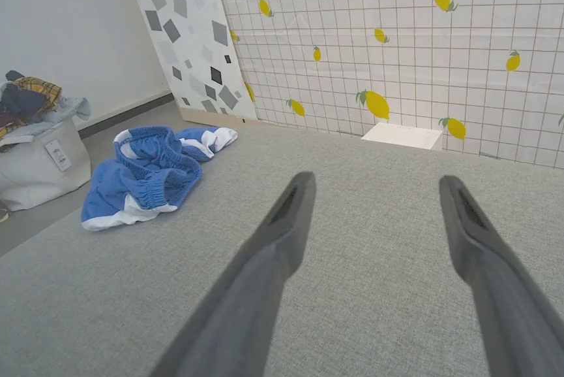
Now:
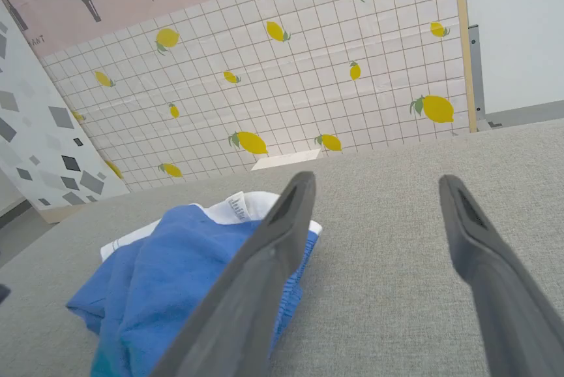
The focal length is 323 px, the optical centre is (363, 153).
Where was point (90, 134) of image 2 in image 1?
[239, 55]
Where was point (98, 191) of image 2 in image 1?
[231, 106]
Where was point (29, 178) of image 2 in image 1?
[179, 77]
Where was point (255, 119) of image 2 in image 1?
[388, 83]
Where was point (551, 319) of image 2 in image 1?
on the gripper
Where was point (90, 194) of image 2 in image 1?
[223, 106]
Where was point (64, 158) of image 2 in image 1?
[212, 69]
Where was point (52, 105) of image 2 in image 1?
[215, 20]
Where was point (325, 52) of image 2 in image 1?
[487, 33]
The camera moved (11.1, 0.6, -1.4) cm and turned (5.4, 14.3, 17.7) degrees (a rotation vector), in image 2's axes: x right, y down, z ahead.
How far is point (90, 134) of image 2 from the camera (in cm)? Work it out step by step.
Match in image 1: (239, 55)
Lens distortion: too large to triangulate
Estimated depth ≈ 108.7 cm
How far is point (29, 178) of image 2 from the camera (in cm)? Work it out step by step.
Match in image 1: (179, 77)
Lens distortion: too large to triangulate
Estimated depth ≈ 123.0 cm
